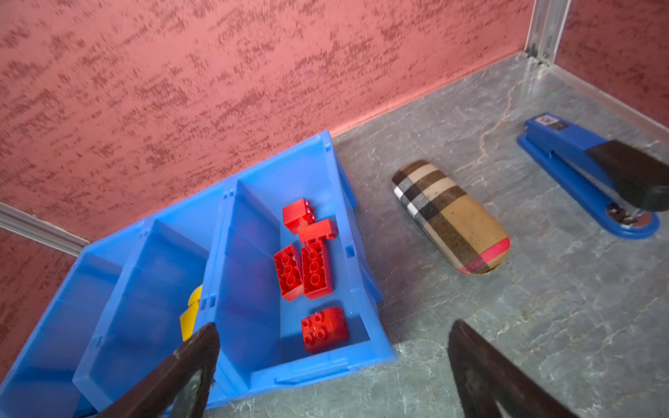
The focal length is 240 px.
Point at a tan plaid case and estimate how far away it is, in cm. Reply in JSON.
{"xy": [450, 217], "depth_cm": 26.0}
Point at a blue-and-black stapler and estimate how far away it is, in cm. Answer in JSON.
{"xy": [586, 177], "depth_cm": 24.2}
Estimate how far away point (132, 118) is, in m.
0.448
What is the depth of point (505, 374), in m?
0.066
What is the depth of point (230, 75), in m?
0.411
